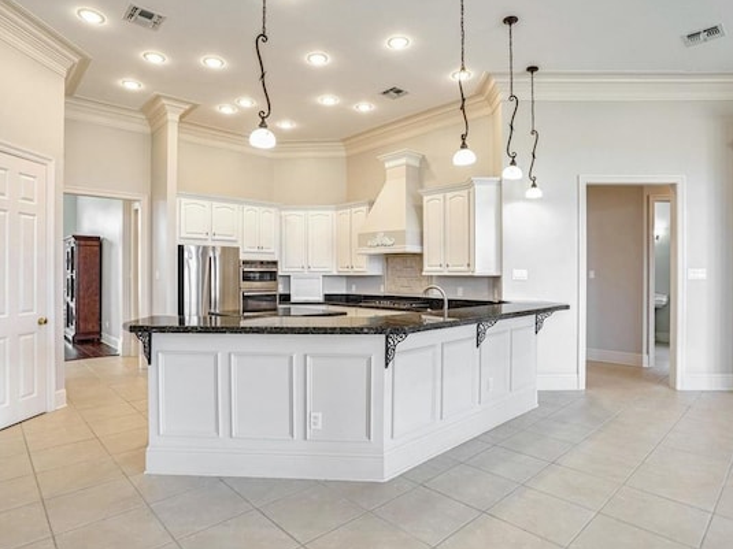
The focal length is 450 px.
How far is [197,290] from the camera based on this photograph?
5.79 metres

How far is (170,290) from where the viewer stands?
569 centimetres

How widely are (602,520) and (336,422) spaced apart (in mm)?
1517

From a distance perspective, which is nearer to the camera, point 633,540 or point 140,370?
point 633,540

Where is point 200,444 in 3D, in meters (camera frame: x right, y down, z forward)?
(-1.05, 1.07, 2.84)

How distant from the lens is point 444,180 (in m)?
5.97

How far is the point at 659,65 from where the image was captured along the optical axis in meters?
4.61

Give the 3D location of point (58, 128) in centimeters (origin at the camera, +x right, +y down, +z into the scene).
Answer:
(-295, -140, 428)

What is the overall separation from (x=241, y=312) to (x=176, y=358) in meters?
3.35

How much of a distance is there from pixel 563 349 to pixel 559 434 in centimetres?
154

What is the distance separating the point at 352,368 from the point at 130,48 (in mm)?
3811

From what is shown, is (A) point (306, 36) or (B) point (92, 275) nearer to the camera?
(A) point (306, 36)

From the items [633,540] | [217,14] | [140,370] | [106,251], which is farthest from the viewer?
[106,251]

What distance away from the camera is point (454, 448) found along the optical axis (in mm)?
3279

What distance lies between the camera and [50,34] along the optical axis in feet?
13.1

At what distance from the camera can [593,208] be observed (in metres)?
6.48

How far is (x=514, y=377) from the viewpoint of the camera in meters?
4.03

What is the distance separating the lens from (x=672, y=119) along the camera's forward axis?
194 inches

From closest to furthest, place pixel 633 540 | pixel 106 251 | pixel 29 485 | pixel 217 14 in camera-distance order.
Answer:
pixel 633 540 < pixel 29 485 < pixel 217 14 < pixel 106 251

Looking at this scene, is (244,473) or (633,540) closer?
(633,540)

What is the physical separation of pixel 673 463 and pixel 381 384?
6.79ft

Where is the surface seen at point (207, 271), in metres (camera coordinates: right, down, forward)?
(-2.08, -0.03, 5.87)

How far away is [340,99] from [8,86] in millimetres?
3284
